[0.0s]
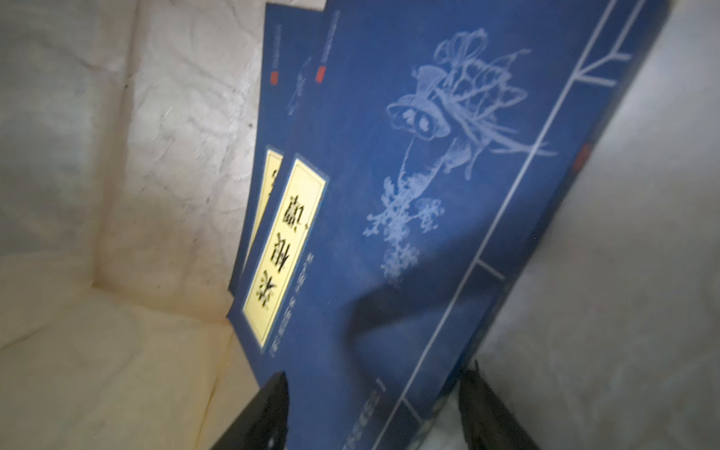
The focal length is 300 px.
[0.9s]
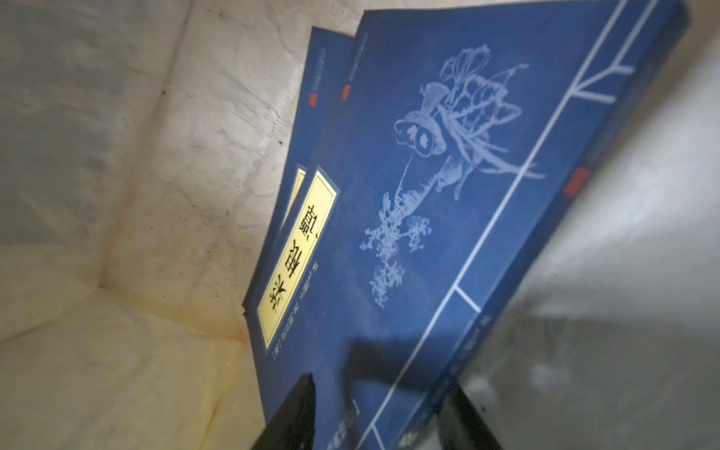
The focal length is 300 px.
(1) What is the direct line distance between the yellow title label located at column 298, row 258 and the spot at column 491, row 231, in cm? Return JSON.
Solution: {"value_cm": 10.8}
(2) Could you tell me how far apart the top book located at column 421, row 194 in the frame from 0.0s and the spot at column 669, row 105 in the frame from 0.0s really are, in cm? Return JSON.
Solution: {"value_cm": 6.3}
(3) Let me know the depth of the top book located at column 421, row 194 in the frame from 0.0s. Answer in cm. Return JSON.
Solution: {"value_cm": 9.5}
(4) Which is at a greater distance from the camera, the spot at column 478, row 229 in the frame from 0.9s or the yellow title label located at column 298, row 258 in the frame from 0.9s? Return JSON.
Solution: {"value": "yellow title label located at column 298, row 258 in the frame from 0.9s"}
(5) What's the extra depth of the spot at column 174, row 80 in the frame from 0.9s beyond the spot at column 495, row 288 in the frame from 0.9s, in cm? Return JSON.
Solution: {"value_cm": 11.4}
